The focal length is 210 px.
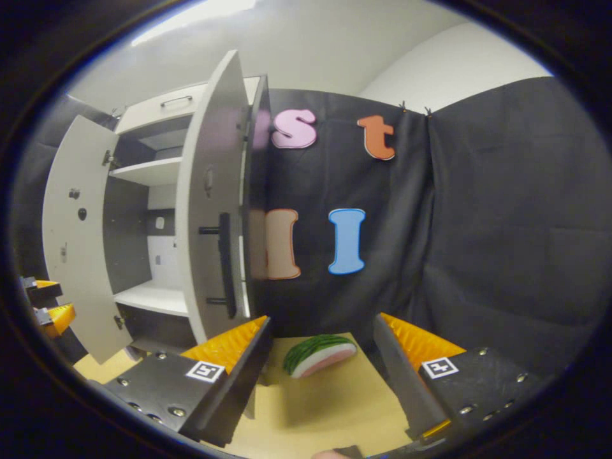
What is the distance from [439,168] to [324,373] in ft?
3.902

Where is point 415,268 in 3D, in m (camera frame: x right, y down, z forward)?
(0.567, 0.230, 0.931)

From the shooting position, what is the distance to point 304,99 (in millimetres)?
837

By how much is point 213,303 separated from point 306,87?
269.8 cm

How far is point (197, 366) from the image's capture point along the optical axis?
63 millimetres

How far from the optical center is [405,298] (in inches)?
37.61

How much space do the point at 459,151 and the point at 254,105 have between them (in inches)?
35.63

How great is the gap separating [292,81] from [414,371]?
272.0cm

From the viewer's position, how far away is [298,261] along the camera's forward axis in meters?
0.878

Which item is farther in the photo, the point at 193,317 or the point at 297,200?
the point at 297,200

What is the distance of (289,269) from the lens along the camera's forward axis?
0.873m

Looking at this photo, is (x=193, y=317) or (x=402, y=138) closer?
(x=193, y=317)

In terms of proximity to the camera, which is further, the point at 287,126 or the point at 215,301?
the point at 287,126

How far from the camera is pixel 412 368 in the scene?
64 mm

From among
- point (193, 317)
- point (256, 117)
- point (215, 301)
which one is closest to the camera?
point (193, 317)

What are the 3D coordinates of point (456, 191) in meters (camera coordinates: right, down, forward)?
(0.692, -0.208, 0.750)

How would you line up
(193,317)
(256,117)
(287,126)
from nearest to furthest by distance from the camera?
(193,317)
(256,117)
(287,126)

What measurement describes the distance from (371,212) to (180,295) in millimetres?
880

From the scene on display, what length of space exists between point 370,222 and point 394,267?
0.908 ft

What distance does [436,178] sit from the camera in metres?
0.875

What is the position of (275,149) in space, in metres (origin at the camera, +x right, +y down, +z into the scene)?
(-0.137, -0.397, 0.828)

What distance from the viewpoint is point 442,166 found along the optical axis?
82.6 centimetres

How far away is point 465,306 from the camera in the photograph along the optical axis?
0.639 meters
